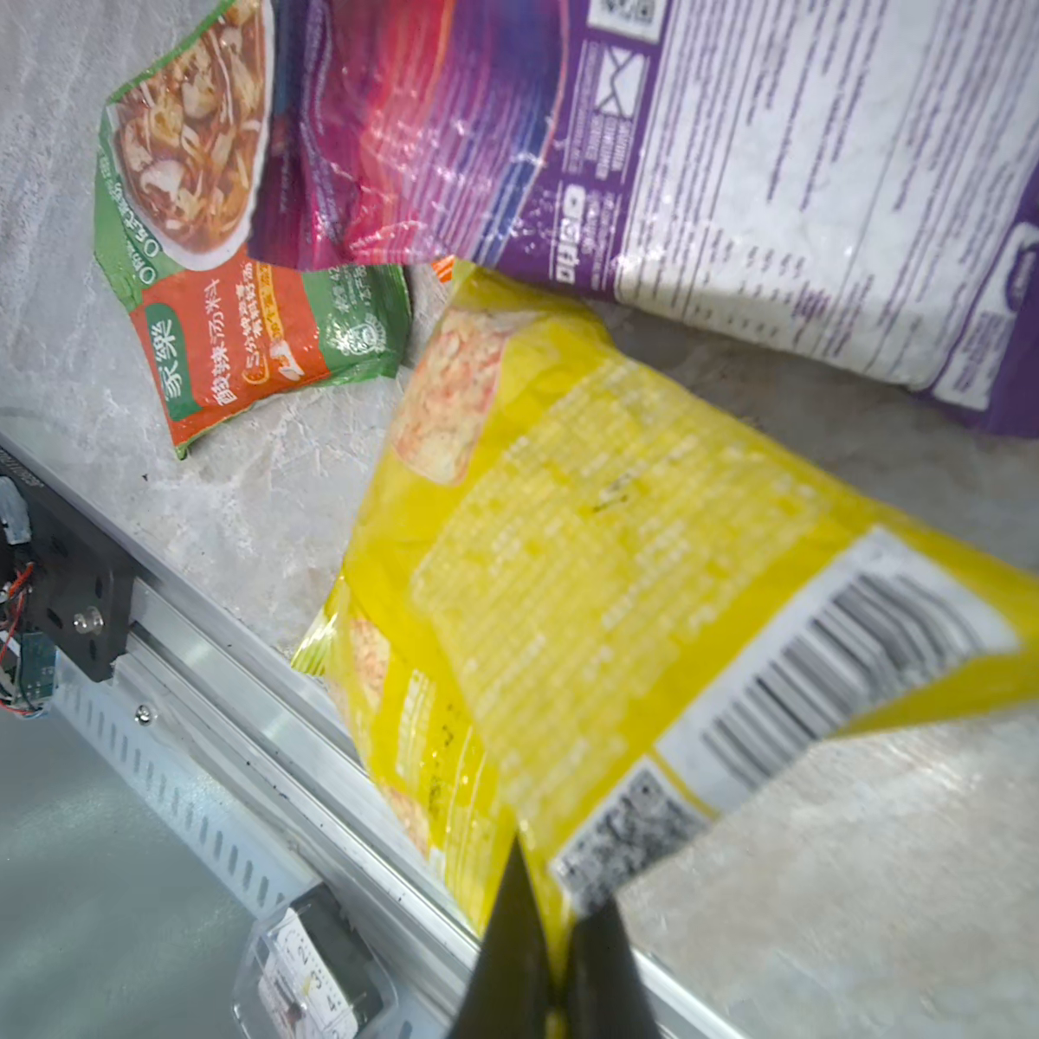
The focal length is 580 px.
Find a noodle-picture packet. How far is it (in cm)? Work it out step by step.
Location: (248, 330)
Opposite edges: (163, 56), (299, 386)
Span in the image = √((299 - 163)² + (386 - 56)²) = 357 px
Physical span ≈ 12.5 cm
Distance from the camera = focal length × physical span / span in the image = 580 × 12.5 / 357 = 20.3 cm
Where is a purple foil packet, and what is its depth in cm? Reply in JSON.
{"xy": [848, 182], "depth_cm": 10.1}
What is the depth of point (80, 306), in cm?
26.7
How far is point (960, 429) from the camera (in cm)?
12.8
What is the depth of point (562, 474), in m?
0.094
